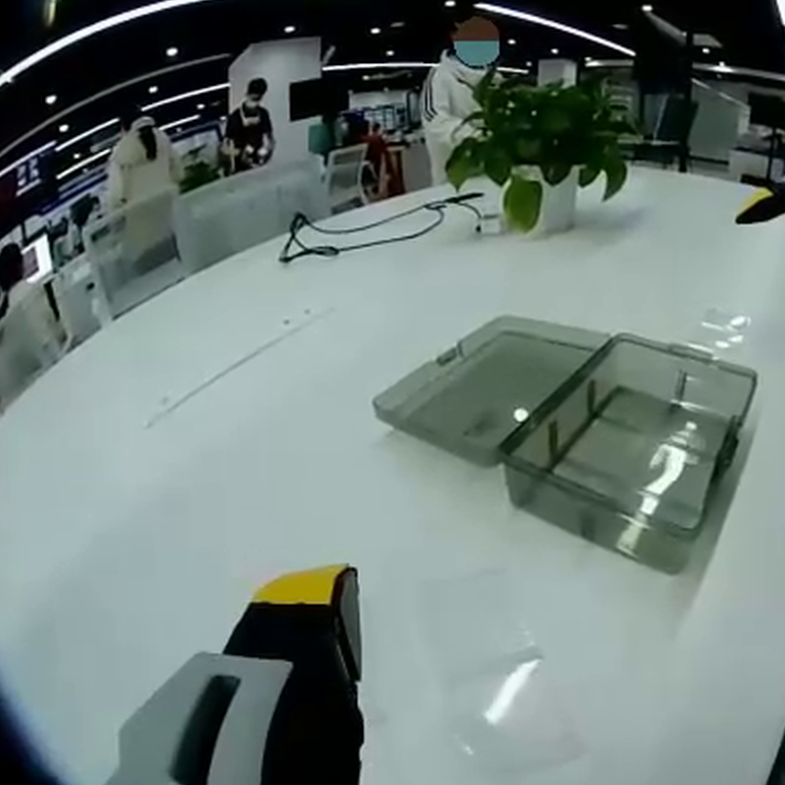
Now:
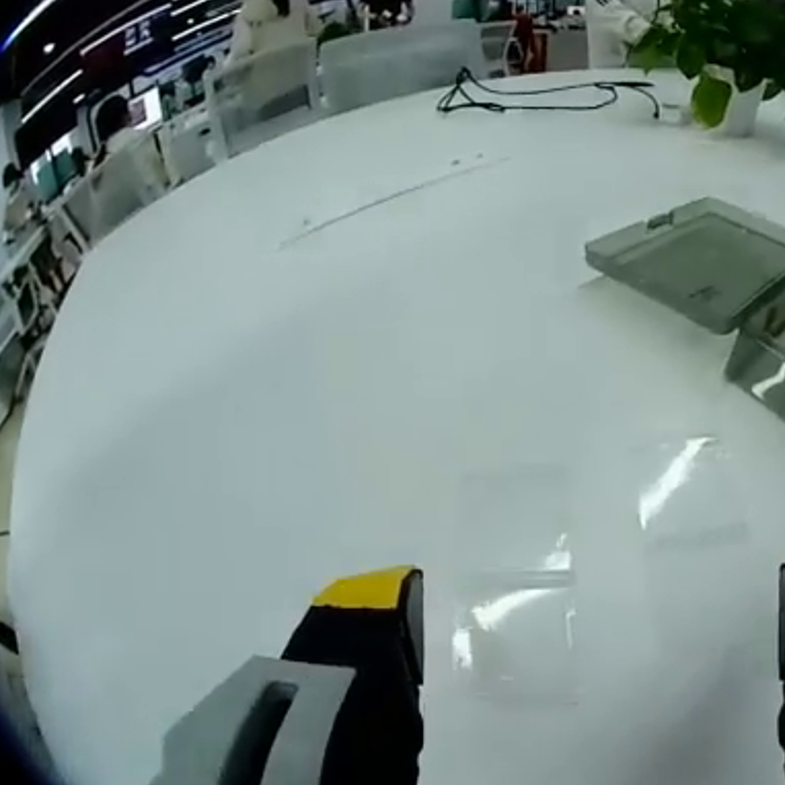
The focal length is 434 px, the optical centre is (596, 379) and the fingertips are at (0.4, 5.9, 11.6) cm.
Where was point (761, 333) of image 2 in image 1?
[536, 455]
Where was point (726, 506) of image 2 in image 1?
[515, 636]
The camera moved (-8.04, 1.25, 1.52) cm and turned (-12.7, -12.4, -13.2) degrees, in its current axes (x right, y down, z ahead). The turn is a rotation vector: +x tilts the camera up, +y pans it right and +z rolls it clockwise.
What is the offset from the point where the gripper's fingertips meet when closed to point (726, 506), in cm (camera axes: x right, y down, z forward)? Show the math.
Same point in image 1: (515, 636)
Lens distortion: too large to triangulate
Estimated depth: about 19.6 cm
Right of the camera: about 6.2 cm
Down from the camera: about 6.1 cm
From the fingertips = (right, down, depth) - fingertips = (6.2, 6.1, 19.6) - (0.4, 5.9, 11.6) = (5.8, 0.2, 8.0) cm
Between the fingers? no
